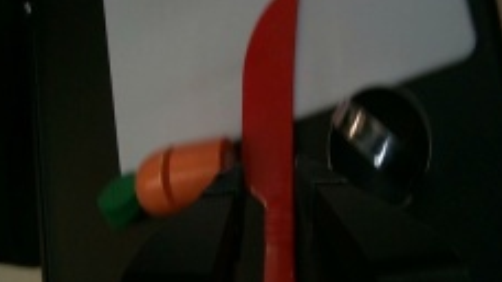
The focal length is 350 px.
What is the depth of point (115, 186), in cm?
26.3
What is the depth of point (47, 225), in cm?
31.5
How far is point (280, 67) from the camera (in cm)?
23.3
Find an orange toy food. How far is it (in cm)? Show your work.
Position in the image: (168, 181)
Edges: (137, 196), (231, 149)
Size in pixels = √((231 − 137)² + (196 − 149)²) = 105 px
Physical size ≈ 7.6 cm
Distance from the camera = focal length × physical size / size in pixels = 350 × 7.6 / 105 = 25.3 cm
